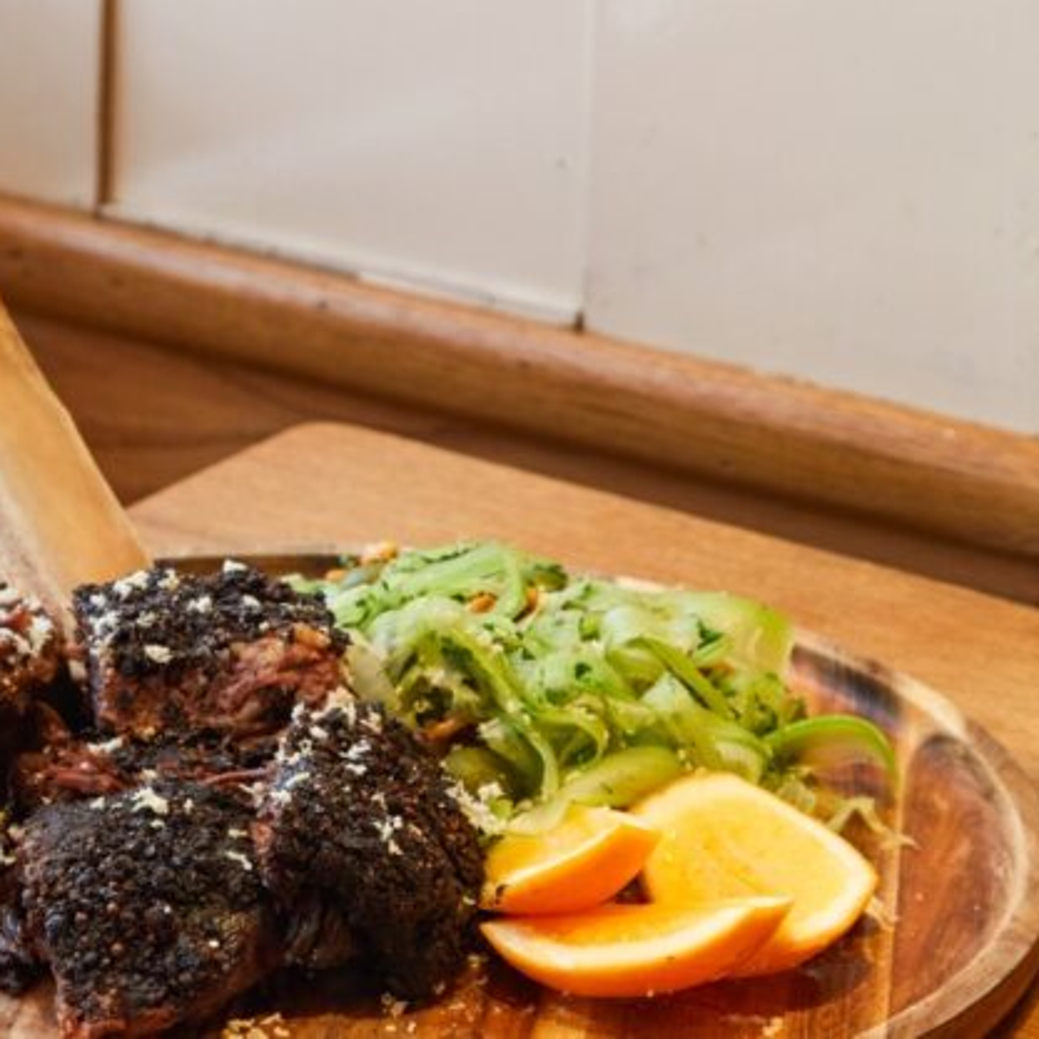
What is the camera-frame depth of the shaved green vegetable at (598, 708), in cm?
101.1
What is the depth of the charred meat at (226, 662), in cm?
96.8
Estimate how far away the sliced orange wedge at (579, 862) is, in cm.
93.2
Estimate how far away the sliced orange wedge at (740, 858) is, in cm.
95.7
